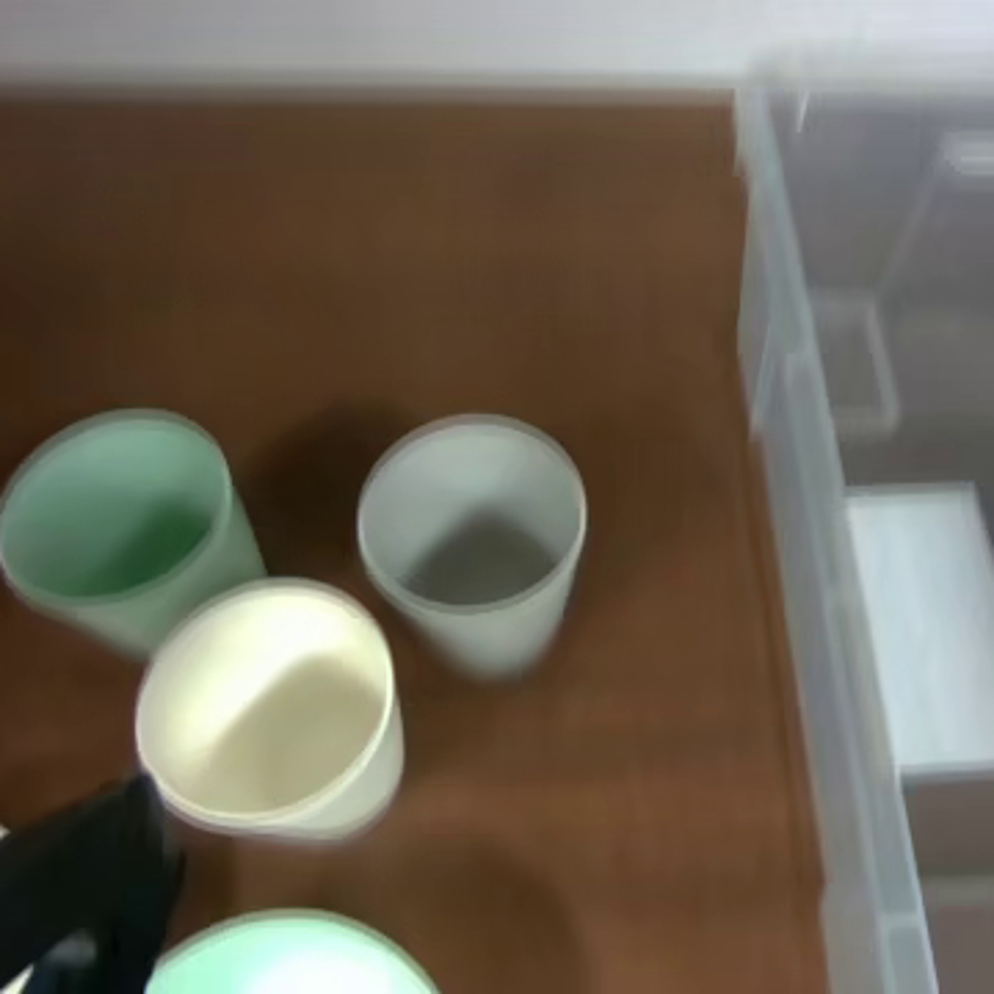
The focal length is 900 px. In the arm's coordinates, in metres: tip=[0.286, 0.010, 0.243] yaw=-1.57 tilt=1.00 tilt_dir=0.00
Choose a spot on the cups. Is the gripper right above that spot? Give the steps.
Cups: at (266, 710)
Where the gripper would land: (598, 971)
Error right in the picture ~ -0.126 m
Error up in the picture ~ 0.084 m
Picture right, in the arm's axes = (cos(yaw), sin(yaw)) = (cos(-1.57), sin(-1.57)) = (0.001, -1.000)
Picture up, in the arm's axes = (-sin(yaw), cos(yaw)) = (1.000, 0.001)
Move = error right * picture right + error up * picture up = -0.126 * (0.001, -1.000) + 0.084 * (1.000, 0.001) = (0.084, 0.126) m
Target = tip + move = (0.286, 0.010) + (0.084, 0.126) = (0.370, 0.136) m
Length of the move = sqrt(0.084**2 + 0.126**2) = 0.151 m
Lined up (within 0.02 m)? 0.151 >= 0.02, so no
